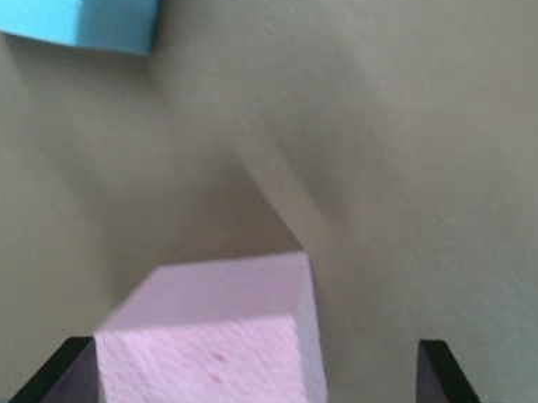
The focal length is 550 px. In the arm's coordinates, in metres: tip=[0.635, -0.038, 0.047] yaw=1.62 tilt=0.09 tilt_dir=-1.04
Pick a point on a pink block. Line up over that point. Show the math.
Pink block: at (212, 370)
Going straight down, the gripper lands at: (256, 370)
Gap right in the image: about -0.012 m
Gap up in the image: about 0.005 m
Image right, in the arm's axes = (cos(yaw), sin(yaw)) = (cos(1.62), sin(1.62)) = (-0.049, 0.999)
Image up, in the arm's axes = (-sin(yaw), cos(yaw)) = (-0.999, -0.049)
Move = gap right * image right + gap up * image up = -0.012 * (-0.049, 0.999) + 0.005 * (-0.999, -0.049) = (-0.004, -0.012) m
Target = tip + move = (0.635, -0.038) + (-0.004, -0.012) = (0.631, -0.050) m
Length of the move = sqrt((-0.004)^2 + (-0.012)^2) = 0.013 m
Lined up to begin with (within 0.02 m)? 0.013 < 0.02, so yes
